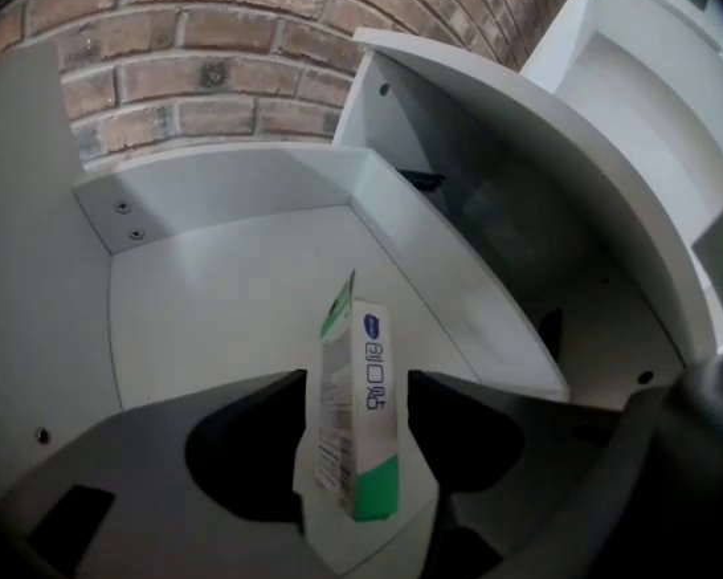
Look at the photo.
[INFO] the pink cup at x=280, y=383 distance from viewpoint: not in this picture
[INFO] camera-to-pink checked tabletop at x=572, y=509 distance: no pink checked tabletop visible
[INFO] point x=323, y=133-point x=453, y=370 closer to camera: point x=453, y=370
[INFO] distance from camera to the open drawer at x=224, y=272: 16 centimeters
